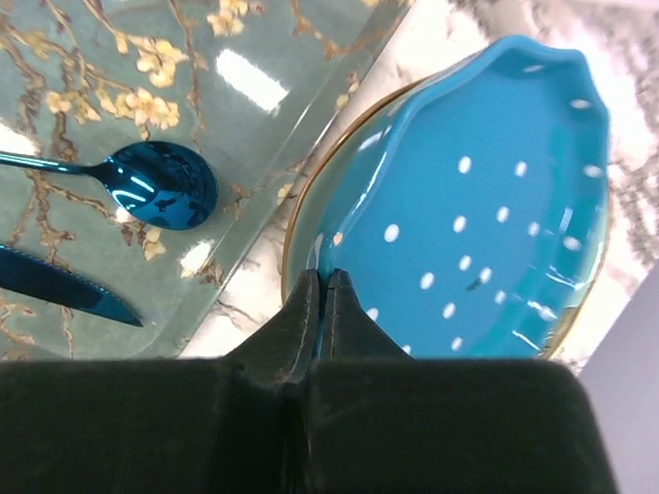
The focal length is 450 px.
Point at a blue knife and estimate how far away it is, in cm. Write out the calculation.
Position in the image: (10, 269)
Edge pixels: (52, 302), (63, 269)
Span in the image = sqrt((63 - 52)^2 + (302 - 269)^2) = 35 px
Physical span ≈ 1.7 cm
Depth = focal length * physical span / span in the image = 450 * 1.7 / 35 = 21.9 cm
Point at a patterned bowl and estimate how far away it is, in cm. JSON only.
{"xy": [464, 213], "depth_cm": 20.2}
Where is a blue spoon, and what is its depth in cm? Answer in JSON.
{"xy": [161, 180], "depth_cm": 19.3}
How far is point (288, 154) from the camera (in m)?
0.228
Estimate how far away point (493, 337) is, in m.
0.240
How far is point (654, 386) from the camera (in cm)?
32.7
